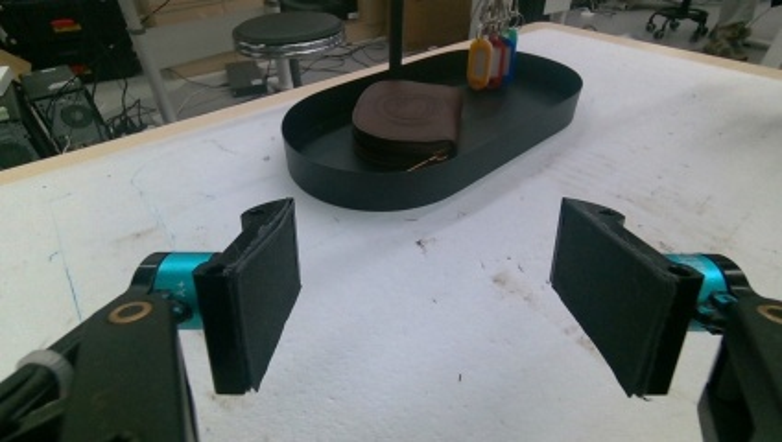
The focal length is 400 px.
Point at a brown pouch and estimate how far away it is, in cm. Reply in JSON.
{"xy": [406, 111], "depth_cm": 31.8}
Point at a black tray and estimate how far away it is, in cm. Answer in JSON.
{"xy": [327, 170], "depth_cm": 25.8}
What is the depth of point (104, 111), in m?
1.940
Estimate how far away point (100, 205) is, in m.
0.278
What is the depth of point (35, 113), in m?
1.242
